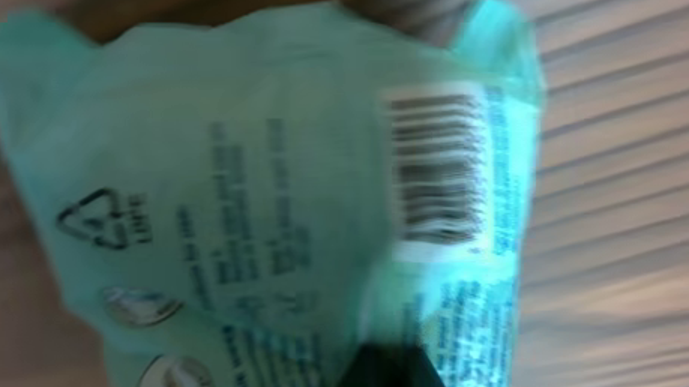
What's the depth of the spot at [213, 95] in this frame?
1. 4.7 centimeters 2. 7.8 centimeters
2
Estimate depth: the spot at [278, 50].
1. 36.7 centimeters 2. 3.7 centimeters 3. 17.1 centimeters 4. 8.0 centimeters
4
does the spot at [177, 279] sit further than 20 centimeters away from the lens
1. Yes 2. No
2
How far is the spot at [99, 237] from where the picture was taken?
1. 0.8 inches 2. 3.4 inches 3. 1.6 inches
2
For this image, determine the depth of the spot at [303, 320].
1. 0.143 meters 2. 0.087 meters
2
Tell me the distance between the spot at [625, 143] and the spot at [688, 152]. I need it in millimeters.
14 millimeters
